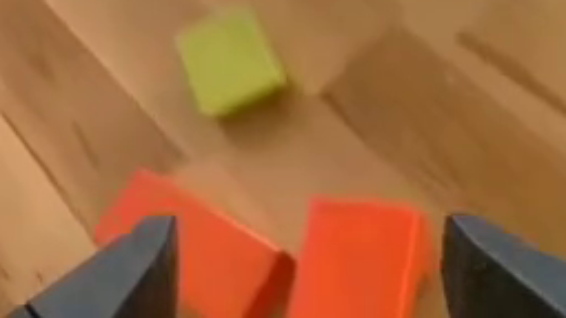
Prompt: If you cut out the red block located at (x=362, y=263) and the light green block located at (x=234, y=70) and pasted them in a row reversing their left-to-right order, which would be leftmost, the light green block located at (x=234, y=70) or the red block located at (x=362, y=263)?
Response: the red block

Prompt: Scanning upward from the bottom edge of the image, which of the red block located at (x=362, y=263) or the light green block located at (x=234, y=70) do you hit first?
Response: the red block

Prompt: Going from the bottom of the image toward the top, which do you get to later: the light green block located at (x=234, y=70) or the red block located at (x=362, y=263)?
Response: the light green block

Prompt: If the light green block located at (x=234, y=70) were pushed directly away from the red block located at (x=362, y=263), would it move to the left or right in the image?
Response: left

